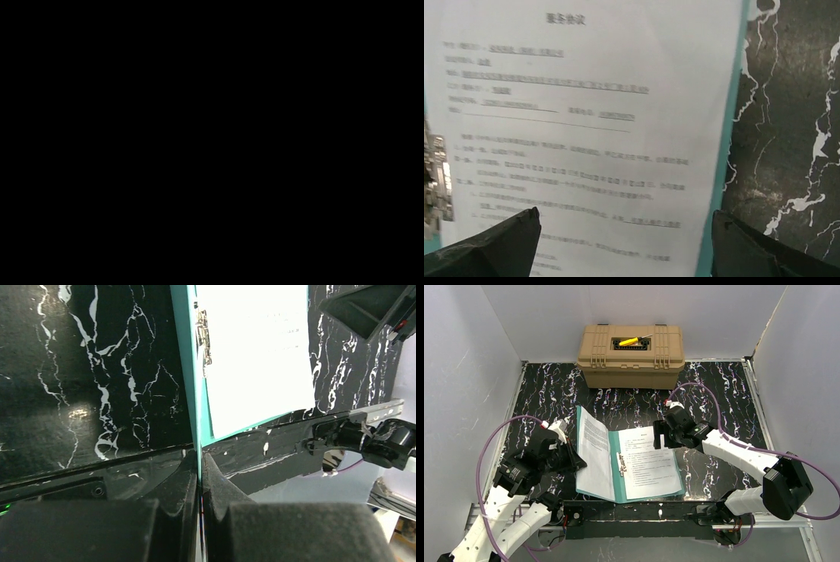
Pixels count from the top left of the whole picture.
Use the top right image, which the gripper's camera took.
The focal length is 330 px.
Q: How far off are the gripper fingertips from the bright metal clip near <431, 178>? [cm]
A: 18.8 cm
